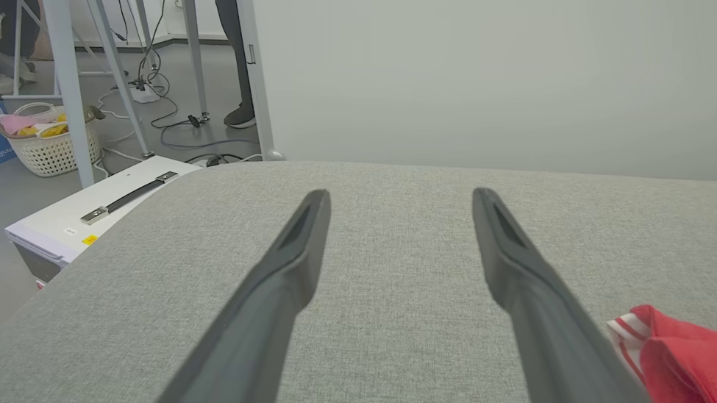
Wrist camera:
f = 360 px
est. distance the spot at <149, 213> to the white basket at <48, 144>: 1050 mm
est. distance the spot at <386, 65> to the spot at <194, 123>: 1215 mm
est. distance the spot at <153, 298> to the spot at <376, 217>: 190 mm
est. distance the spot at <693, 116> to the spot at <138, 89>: 2141 mm
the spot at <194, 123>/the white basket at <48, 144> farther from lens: the spot at <194, 123>
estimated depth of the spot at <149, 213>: 387 mm
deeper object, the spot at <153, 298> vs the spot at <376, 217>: the spot at <376, 217>
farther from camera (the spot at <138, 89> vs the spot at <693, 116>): the spot at <138, 89>
